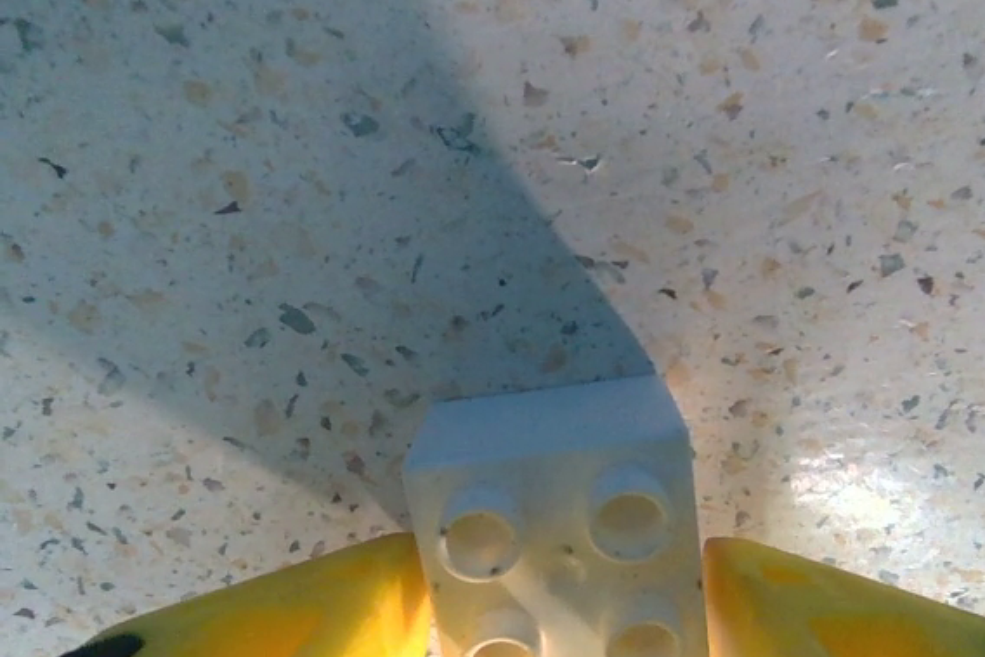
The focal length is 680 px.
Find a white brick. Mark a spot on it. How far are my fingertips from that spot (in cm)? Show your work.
Where the fingertips would meet: at (564, 572), depth ≈ 9.3 cm
White brick: at (564, 500), depth ≈ 7.4 cm
Forward = object depth − fingertip depth = 7.4 − 9.3 = -1.9 cm
Right of the fingertips ≈ 0.0 cm
Down from the fingertips ≈ -1.5 cm
Distance = √(forward² + right² + down²) = √((-1.9)² + 0.0² + (-1.5)²) = 2.4 cm
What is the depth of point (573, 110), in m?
0.081
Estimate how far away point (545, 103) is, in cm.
8.1
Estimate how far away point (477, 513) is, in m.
0.070
